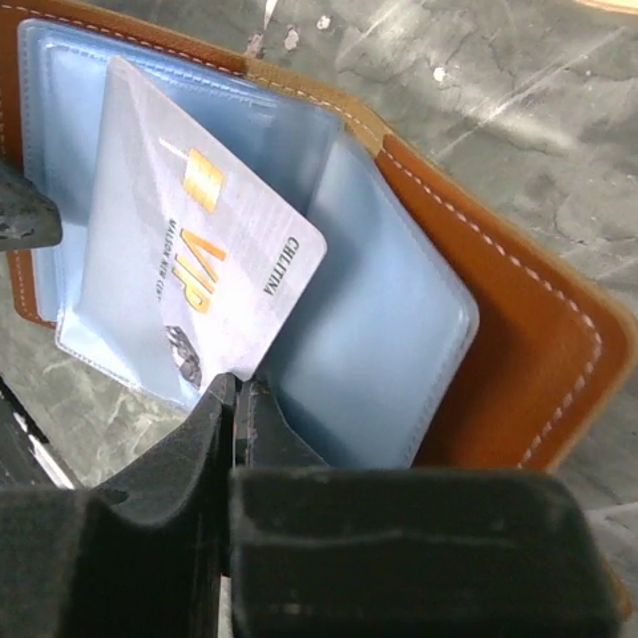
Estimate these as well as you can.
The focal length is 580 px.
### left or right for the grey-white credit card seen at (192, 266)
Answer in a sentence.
Relative to the gripper, the grey-white credit card seen at (192, 266) is on the left.

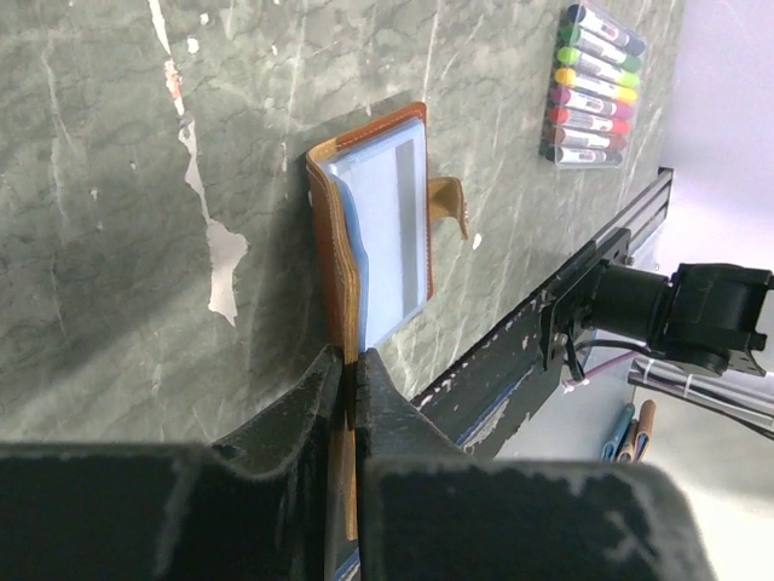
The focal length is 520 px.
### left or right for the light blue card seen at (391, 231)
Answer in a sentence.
Relative to the gripper, the light blue card seen at (391, 231) is on the right.

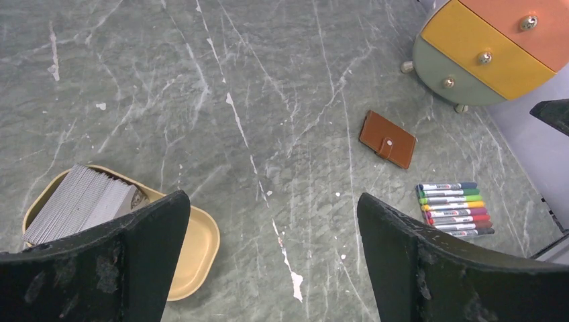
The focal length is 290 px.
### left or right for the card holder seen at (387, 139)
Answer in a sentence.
Relative to the gripper, the card holder seen at (387, 139) is on the right.

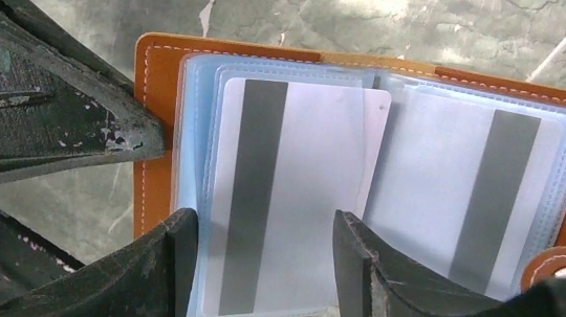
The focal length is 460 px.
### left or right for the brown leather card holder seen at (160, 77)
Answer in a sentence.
Relative to the gripper, the brown leather card holder seen at (160, 77) is on the left.

